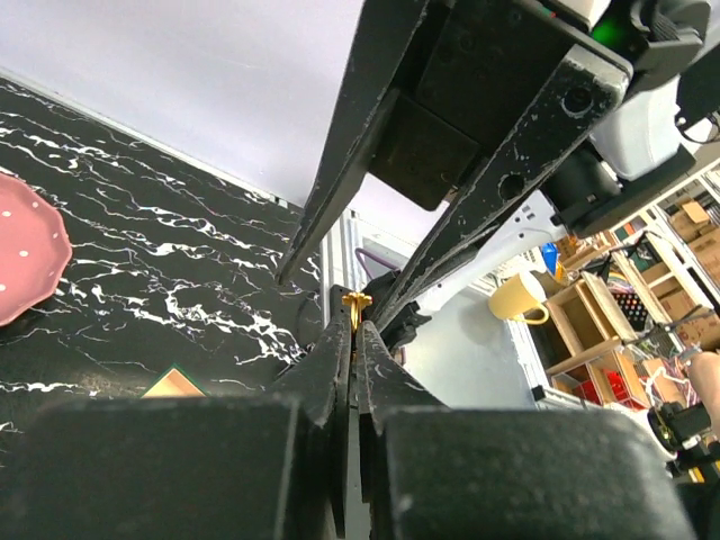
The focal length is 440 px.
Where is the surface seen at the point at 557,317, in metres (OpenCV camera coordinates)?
(1.244, 0.278, 2.774)

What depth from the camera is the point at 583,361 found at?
2.608 meters

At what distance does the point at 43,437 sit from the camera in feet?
0.104

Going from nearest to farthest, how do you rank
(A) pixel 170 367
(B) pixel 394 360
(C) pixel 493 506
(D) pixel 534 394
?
(C) pixel 493 506, (B) pixel 394 360, (A) pixel 170 367, (D) pixel 534 394

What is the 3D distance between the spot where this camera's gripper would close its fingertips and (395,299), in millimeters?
28

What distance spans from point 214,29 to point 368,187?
0.368 meters

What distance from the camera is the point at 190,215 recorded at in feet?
1.999

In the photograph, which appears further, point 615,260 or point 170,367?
point 615,260

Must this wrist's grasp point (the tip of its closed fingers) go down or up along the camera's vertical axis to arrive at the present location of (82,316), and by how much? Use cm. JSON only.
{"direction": "down", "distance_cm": 2.4}

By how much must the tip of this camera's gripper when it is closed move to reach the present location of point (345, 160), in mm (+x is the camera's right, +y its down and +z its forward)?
(-4, -61, 11)

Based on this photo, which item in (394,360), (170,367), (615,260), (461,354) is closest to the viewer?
(394,360)

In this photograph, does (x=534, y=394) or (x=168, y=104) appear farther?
(x=534, y=394)

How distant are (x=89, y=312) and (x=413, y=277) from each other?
415 millimetres

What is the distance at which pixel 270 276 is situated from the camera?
0.638m

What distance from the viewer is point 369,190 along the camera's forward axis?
0.844 meters

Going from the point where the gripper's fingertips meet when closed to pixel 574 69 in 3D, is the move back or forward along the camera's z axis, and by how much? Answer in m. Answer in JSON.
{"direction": "back", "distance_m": 0.020}

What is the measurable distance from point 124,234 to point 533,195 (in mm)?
481

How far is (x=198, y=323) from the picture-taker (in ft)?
1.712

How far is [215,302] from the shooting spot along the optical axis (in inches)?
21.78

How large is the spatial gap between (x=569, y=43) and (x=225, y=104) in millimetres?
626

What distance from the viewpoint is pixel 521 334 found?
40.21 inches

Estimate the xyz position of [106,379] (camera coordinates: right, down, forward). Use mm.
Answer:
(-249, 103, 424)

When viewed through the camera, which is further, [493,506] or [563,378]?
[563,378]

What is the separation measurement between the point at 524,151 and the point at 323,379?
0.343 feet

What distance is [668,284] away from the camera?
9.590 ft

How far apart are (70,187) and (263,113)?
0.976 feet

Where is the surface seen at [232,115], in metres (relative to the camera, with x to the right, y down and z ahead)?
(-0.202, -0.248, 0.682)
